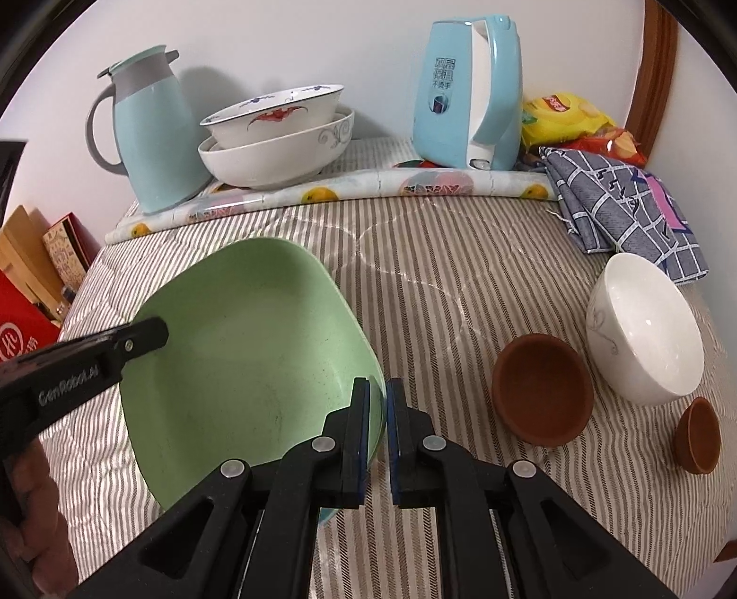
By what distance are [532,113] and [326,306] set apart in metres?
0.420

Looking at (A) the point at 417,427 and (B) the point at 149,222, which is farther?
(B) the point at 149,222

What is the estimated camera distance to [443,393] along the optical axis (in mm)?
172

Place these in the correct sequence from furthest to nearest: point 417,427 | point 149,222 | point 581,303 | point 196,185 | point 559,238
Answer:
point 196,185, point 149,222, point 559,238, point 581,303, point 417,427

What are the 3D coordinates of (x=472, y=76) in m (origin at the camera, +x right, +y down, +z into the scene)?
(0.108, -0.241, 0.229)

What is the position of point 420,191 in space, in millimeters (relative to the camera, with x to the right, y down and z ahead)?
(54, -114, 289)

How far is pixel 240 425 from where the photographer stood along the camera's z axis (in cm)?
13.9

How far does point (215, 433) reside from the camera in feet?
0.445

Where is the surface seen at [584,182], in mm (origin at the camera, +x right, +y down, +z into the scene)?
(225, -126, 226)

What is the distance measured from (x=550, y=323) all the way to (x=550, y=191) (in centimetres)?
18.5

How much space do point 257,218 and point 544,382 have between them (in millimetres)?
303

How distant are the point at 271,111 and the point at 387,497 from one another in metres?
0.324

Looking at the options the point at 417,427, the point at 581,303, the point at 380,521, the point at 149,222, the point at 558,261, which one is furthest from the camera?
the point at 149,222

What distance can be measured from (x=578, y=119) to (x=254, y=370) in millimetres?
500

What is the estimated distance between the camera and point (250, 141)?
251 millimetres

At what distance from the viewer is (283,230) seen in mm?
275

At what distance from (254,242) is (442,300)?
13.9 centimetres

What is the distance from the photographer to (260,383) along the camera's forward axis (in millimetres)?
150

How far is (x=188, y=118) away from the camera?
28.4 centimetres

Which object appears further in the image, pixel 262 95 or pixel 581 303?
pixel 262 95

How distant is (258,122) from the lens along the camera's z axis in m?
0.236

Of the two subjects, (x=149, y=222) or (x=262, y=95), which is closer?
(x=149, y=222)

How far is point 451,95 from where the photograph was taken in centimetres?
25.8
